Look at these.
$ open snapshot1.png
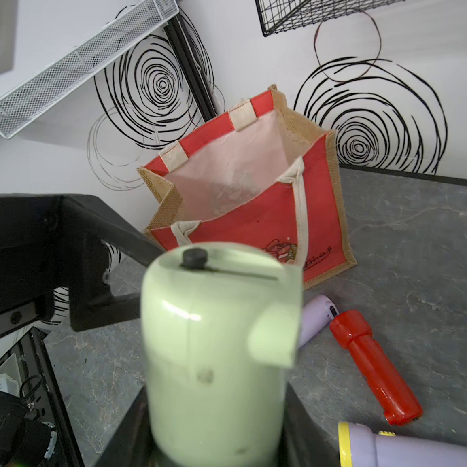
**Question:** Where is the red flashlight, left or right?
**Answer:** right

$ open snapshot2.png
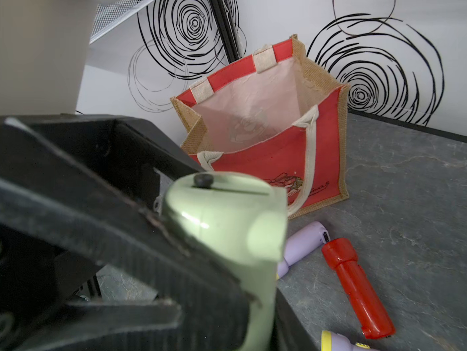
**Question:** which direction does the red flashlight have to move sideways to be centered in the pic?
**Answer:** left

